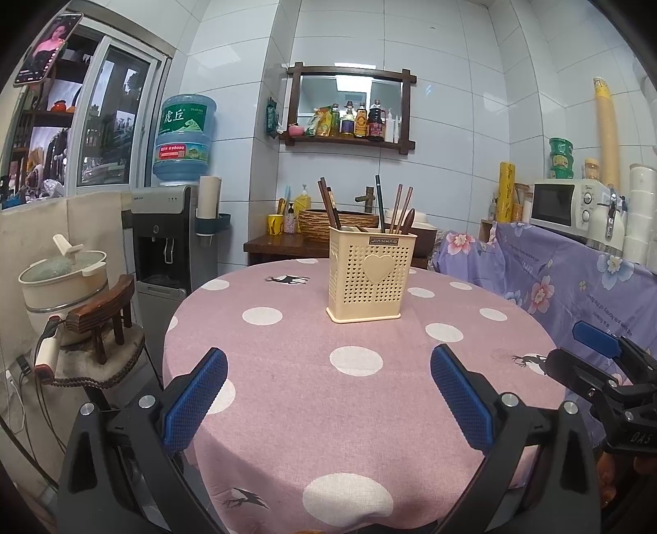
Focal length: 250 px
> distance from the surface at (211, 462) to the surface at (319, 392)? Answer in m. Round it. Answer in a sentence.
That's roughly 0.14 meters.
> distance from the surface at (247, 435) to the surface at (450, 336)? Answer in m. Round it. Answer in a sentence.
That's roughly 0.35 meters.
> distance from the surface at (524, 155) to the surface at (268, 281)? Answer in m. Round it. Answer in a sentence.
That's roughly 1.58 meters.
